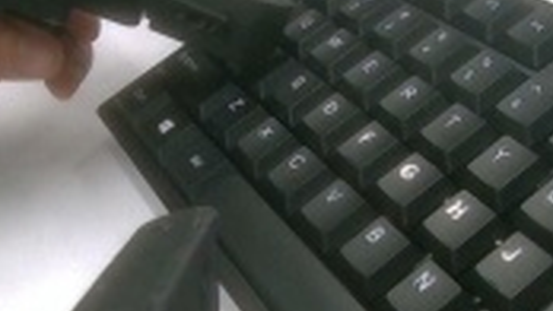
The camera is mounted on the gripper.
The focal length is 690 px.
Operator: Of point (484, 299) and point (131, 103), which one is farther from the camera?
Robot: Point (131, 103).
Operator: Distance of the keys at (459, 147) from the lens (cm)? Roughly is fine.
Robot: 18 centimetres.
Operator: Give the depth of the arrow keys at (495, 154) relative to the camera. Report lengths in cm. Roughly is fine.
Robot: I can't spot any arrow keys.
